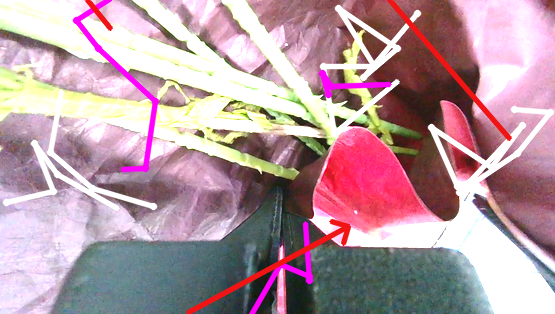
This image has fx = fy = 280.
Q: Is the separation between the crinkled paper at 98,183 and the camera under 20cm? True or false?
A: true
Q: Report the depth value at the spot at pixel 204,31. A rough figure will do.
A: approximately 10cm
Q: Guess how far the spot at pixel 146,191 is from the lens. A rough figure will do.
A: approximately 11cm
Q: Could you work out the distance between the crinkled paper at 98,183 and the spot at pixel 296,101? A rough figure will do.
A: approximately 8cm
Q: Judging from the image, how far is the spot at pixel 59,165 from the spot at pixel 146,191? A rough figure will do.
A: approximately 3cm
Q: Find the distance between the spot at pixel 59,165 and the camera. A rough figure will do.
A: approximately 9cm
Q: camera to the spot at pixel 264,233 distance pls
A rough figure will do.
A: approximately 9cm
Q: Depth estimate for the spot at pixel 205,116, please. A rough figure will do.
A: approximately 10cm
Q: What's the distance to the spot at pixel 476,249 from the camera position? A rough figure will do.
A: approximately 38cm
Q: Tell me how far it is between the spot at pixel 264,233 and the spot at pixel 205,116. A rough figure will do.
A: approximately 5cm
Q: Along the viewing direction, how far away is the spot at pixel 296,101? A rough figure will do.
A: approximately 12cm
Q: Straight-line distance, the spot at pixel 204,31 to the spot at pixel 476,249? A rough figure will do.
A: approximately 44cm
